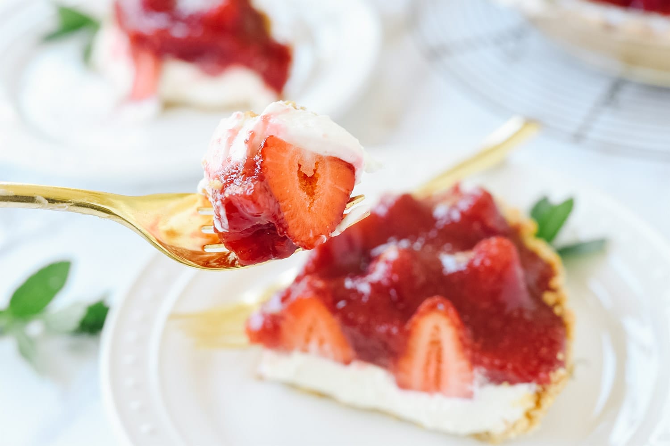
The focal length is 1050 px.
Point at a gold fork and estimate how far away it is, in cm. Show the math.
Position in the image: (239, 312)
Endpoints: (193, 339), (538, 125)
Span in the image = √((538 - 193)² + (339 - 125)²) = 406 px
True span ≈ 14.1 cm
Depth = focal length · true span / span in the image = 1050 · 14.1 / 406 = 36.5 cm
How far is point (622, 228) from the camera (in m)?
0.364
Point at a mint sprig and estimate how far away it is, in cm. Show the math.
Position in the image: (557, 222)
Endpoints: (534, 204), (592, 253)
Span in the image = √((592 - 534)² + (253 - 204)²) = 76 px
True span ≈ 2.7 cm
Depth = focal length · true span / span in the image = 1050 · 2.7 / 76 = 37.3 cm
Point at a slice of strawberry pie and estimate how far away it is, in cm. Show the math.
Position in the image: (429, 318)
Endpoints: (252, 315), (571, 320)
Span in the image = √((571 - 252)² + (320 - 315)²) = 319 px
True span ≈ 10.0 cm
Depth = focal length · true span / span in the image = 1050 · 10.0 / 319 = 32.9 cm
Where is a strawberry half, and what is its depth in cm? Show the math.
Position in the image: (306, 191)
Endpoints: (272, 136), (329, 236)
Span in the image = √((329 - 272)² + (236 - 136)²) = 115 px
True span ≈ 3.1 cm
Depth = focal length · true span / span in the image = 1050 · 3.1 / 115 = 28.3 cm
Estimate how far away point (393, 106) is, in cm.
48.8
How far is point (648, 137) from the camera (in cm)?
45.1
